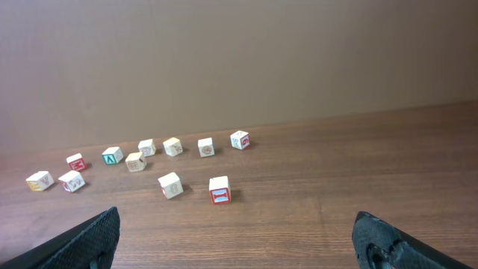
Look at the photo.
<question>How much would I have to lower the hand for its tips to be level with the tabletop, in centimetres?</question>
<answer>The tips are 18.6cm up.</answer>
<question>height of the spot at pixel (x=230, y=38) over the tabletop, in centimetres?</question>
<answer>Its height is 22.1cm.</answer>
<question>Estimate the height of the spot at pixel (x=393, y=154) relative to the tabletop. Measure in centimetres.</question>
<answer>Its height is 0.0cm.</answer>
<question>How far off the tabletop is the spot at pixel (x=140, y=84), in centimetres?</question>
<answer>It's 14.8cm up.</answer>
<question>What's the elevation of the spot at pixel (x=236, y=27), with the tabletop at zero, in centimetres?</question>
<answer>Its height is 24.2cm.</answer>
